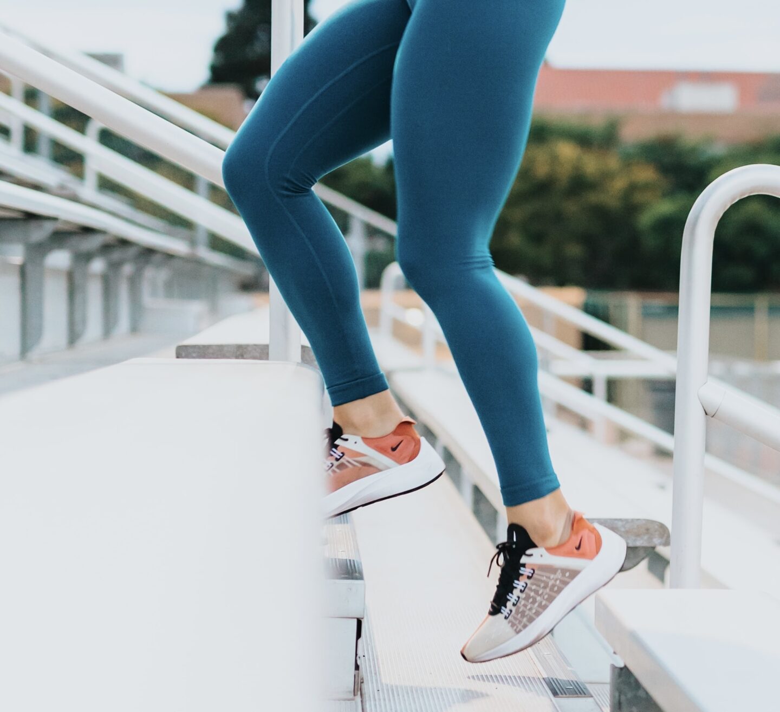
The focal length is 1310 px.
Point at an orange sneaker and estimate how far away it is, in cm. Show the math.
Position in the image: (543, 586)
Endpoints: (463, 657), (607, 529)
Size in the image = √((607 - 463)² + (657 - 529)²) = 193 px
Real size ≈ 24.0 cm
Depth = focal length · real size / size in the image = 1310 · 24.0 / 193 = 162.9 cm
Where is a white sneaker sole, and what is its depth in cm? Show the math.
Position in the image: (568, 596)
Endpoints: (469, 661), (624, 543)
Size in the image = √((624 - 469)² + (661 - 543)²) = 195 px
Real size ≈ 24.5 cm
Depth = focal length · real size / size in the image = 1310 · 24.5 / 195 = 164.6 cm
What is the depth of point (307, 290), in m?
1.738
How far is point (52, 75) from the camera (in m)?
2.071
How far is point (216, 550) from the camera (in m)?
1.007
